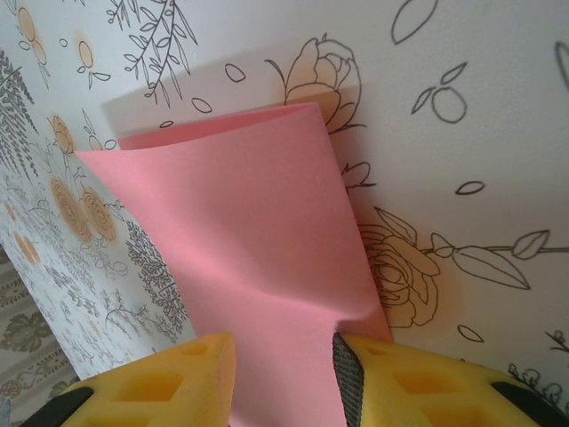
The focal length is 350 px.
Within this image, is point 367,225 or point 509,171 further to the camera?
point 367,225

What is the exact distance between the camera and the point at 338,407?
0.343 feet

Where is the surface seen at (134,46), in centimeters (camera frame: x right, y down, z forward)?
(-4.2, -4.6, 9.5)

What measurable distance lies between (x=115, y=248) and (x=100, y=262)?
0.122ft

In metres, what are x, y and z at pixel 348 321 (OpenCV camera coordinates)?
(0.015, 0.027, 0.086)

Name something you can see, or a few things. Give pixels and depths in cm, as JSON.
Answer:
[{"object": "paper", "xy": [249, 222], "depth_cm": 8.7}]

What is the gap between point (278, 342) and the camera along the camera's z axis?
0.361ft

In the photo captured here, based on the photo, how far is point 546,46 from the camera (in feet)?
0.140

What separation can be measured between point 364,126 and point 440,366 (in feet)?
0.164

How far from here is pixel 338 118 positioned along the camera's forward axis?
6.5 cm

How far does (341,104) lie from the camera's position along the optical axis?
6.3 centimetres

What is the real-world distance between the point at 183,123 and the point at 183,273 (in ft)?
0.195

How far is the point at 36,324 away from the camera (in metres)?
0.563

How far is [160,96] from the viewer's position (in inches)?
3.81

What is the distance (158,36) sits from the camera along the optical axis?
0.087 m

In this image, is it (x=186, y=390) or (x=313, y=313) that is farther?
(x=313, y=313)

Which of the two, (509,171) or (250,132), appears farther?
(250,132)

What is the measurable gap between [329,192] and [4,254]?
0.640m
